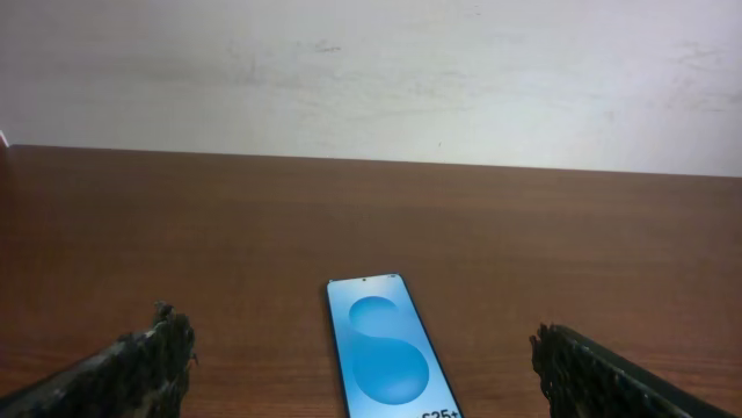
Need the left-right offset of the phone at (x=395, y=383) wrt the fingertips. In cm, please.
1.7 centimetres right

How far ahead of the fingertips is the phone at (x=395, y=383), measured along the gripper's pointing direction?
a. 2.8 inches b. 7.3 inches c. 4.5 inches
c

